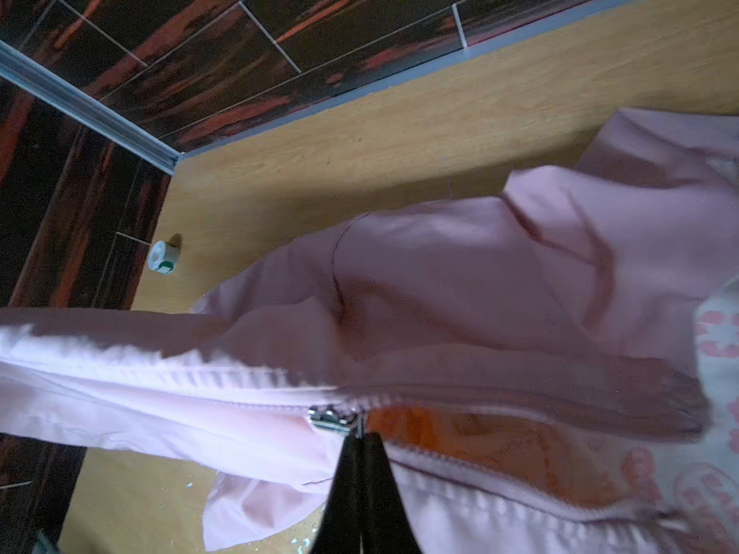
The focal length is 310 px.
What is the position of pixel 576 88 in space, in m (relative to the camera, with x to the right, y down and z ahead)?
(0.193, -0.166, 0.296)

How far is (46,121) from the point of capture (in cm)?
55.7

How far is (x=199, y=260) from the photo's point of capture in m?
0.536

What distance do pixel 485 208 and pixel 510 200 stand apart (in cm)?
2.0

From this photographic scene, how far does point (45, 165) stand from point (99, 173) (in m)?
0.082

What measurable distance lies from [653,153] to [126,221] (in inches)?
34.19

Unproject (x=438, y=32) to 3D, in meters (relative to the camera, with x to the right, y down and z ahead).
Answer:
(0.083, -0.276, 0.375)

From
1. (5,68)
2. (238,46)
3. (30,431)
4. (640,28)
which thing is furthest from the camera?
(5,68)

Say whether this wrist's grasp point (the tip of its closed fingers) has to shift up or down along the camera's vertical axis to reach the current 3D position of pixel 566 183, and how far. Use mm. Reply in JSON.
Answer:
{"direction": "up", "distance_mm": 114}

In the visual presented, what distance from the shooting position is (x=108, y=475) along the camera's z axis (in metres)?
0.501

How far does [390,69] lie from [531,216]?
1.006 ft

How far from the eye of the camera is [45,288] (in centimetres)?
55.9

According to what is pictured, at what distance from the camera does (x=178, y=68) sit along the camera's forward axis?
47.5 cm

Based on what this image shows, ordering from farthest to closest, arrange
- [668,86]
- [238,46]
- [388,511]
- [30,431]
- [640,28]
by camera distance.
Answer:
[238,46] → [640,28] → [668,86] → [30,431] → [388,511]

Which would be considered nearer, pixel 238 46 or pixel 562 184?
pixel 562 184

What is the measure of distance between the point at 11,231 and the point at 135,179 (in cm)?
23.0

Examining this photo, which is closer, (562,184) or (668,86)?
(562,184)

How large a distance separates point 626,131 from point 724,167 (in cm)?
6.4

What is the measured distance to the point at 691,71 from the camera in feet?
0.835

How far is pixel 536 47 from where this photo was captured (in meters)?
0.327

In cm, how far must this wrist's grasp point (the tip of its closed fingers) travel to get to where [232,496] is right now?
26.7

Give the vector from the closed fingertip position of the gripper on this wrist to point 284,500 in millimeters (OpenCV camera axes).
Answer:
(-73, 140, 185)

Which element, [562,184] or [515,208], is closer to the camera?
[562,184]

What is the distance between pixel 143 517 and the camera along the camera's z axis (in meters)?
0.433

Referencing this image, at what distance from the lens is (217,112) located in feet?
1.847

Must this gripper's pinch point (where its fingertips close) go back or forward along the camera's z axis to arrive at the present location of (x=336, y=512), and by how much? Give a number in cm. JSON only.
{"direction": "back", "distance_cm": 3.1}

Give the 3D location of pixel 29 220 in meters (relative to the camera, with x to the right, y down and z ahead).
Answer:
(-0.615, -0.096, 0.541)
